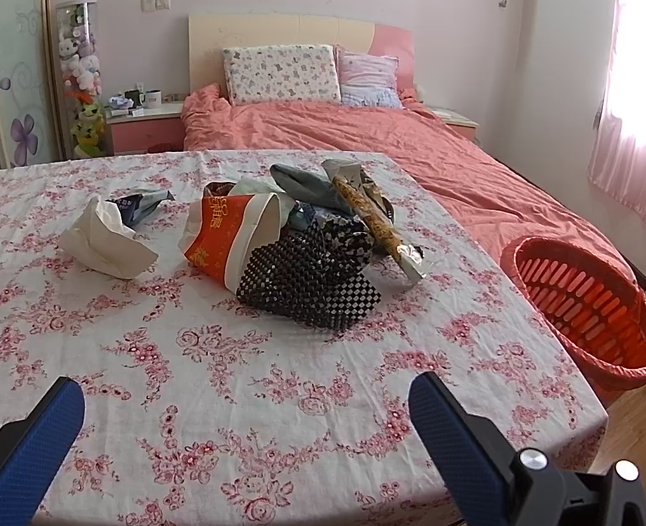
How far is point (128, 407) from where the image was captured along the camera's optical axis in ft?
0.73

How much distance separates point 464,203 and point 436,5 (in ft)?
6.72

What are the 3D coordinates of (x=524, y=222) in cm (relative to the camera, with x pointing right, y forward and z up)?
(69.7, 121.3, 13.6)

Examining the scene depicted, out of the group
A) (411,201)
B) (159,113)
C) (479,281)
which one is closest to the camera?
(479,281)

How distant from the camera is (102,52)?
73.70 inches

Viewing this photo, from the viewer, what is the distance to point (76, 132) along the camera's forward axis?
1918 mm

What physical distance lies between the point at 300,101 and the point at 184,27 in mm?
870

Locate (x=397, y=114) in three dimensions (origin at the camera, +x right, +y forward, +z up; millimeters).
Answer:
(471, 2196, 868)

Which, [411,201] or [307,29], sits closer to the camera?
[411,201]

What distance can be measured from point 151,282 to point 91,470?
0.618ft

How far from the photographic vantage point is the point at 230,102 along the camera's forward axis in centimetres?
200.9

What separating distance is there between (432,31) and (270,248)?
2874mm

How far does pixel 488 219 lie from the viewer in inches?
45.79

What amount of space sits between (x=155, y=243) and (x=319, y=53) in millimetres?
2161

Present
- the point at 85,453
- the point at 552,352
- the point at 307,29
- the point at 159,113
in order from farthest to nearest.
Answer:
1. the point at 307,29
2. the point at 159,113
3. the point at 552,352
4. the point at 85,453

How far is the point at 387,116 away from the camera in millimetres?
2133

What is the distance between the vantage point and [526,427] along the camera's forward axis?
253 millimetres

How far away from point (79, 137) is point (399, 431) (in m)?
2.43

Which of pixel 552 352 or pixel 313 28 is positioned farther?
pixel 313 28

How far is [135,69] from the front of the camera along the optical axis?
2.01 meters

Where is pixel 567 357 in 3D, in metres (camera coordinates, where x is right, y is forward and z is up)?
(0.244, 0.322, -0.088)

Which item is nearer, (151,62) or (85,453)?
(85,453)

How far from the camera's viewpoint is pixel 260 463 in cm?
21.0
